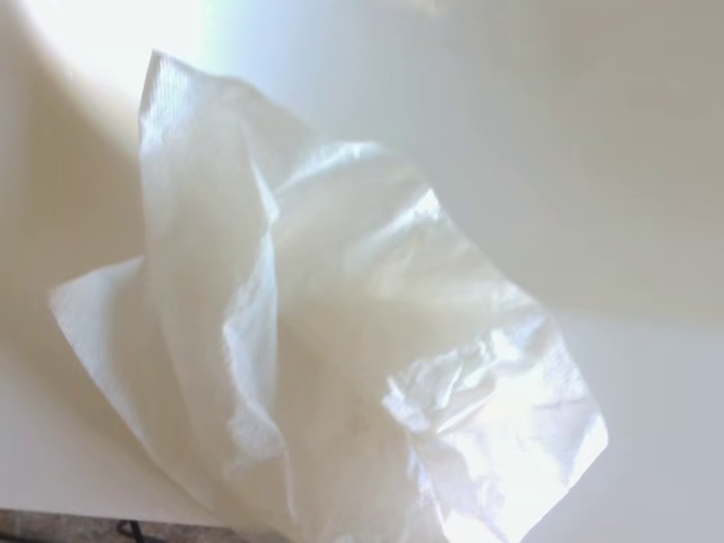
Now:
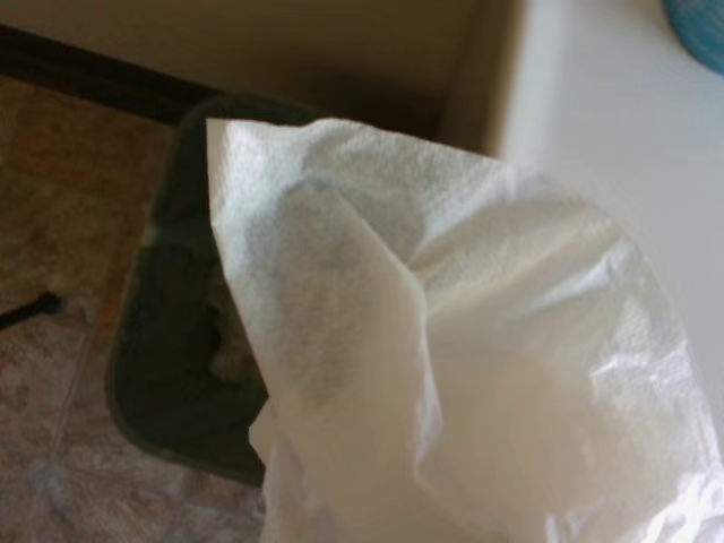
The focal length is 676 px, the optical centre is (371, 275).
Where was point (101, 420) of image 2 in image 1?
out of view
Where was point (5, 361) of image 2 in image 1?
out of view
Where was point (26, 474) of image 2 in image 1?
out of view
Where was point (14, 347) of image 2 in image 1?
out of view
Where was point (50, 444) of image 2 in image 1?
out of view
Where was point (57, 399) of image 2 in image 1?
out of view
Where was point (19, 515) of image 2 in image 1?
out of view
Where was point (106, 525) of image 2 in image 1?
out of view
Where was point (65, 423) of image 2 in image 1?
out of view
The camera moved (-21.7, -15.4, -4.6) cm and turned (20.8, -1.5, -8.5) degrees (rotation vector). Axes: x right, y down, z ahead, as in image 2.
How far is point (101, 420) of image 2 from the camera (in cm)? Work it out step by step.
Match in image 1: out of view, so can't triangulate
Depth by eye ~ 92.8 cm
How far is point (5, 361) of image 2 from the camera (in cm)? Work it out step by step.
Match in image 1: out of view, so can't triangulate
Depth by eye ~ 92.9 cm
